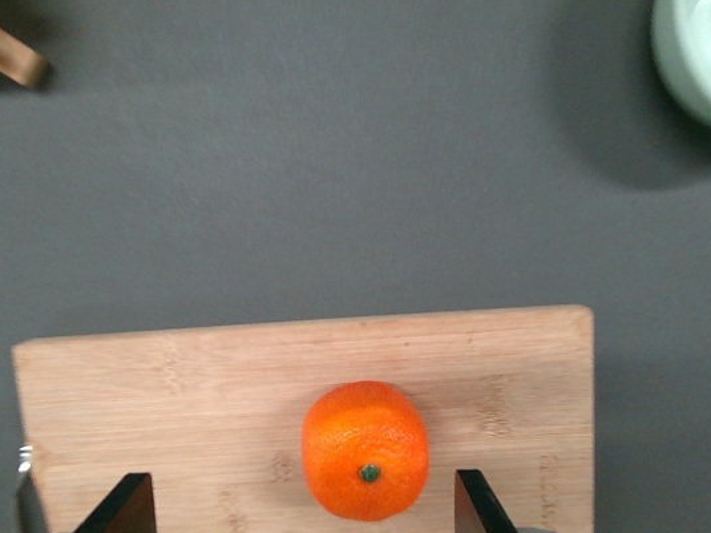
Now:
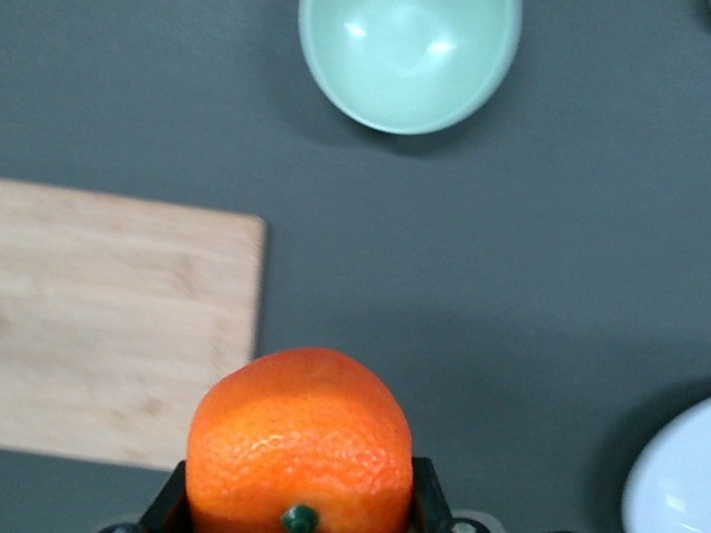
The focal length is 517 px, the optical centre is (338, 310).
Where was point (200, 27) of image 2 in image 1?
[467, 75]
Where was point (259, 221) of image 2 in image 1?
[584, 309]
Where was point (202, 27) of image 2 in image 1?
[471, 75]
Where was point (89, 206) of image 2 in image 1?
[352, 337]
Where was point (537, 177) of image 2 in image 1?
out of view
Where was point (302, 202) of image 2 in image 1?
[631, 271]
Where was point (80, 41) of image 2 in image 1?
[313, 127]
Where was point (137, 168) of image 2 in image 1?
[403, 272]
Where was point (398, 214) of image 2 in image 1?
out of view
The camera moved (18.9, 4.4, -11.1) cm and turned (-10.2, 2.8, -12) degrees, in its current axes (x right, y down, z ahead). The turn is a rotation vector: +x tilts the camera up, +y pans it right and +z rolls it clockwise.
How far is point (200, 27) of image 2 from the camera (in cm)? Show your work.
Same point in image 1: (467, 75)
Lens distortion: small
With the camera's turn undone = (467, 75) rotated by (10.2, -2.8, 12) degrees = (512, -8)
Disparity in x = 512 - 200 = 312 px
Pixels from centre = 512 - 338 = 174 px
Depth = (focal length * move right - pixels from centre * move ahead) / disparity = (517 * 18.9 - 174 * (-11.1)) / 312 = (9771.3 - (-1931.4)) / 312 = 11702.7 / 312 = 37.5 cm
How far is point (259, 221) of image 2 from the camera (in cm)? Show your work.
Same point in image 1: (584, 309)
Lens distortion: small
With the camera's turn undone = (584, 309) rotated by (10.2, -2.8, 12) degrees = (560, 266)
Disparity in x = 560 - 259 = 301 px
Pixels from centre = 560 - 338 = 222 px
Depth = (focal length * move right - pixels from centre * move ahead) / disparity = (517 * 18.9 - 222 * (-11.1)) / 301 = (9771.3 - (-2464.2)) / 301 = 12235.5 / 301 = 40.6 cm
